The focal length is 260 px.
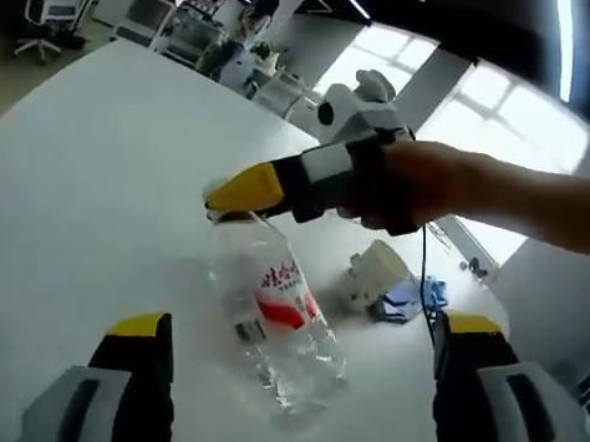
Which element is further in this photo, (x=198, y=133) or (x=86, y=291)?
(x=198, y=133)

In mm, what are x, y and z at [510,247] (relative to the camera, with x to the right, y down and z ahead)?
(1981, 291, 1803)

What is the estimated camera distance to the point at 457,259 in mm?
1313

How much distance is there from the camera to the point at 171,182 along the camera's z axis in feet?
0.904

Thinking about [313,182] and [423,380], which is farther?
[423,380]

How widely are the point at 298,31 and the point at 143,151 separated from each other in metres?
6.333

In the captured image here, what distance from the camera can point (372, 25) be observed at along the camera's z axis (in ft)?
11.518

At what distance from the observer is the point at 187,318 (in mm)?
174

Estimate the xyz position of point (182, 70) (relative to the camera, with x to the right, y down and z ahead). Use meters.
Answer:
(-0.357, -0.459, 0.661)

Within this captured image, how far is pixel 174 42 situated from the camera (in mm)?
2027

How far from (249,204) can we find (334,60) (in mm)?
4798

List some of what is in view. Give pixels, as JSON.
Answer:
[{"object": "white table", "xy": [60, 203]}, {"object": "water bottle", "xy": [278, 321]}]

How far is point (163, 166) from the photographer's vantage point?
0.285 metres

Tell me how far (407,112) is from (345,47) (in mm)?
2076

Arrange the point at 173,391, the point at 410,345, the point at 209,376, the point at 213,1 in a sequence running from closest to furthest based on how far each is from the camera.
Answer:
the point at 173,391
the point at 209,376
the point at 410,345
the point at 213,1

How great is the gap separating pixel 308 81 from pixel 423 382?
4913mm

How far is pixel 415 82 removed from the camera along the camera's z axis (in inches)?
109.09

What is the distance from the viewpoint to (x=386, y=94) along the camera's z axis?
20.4cm
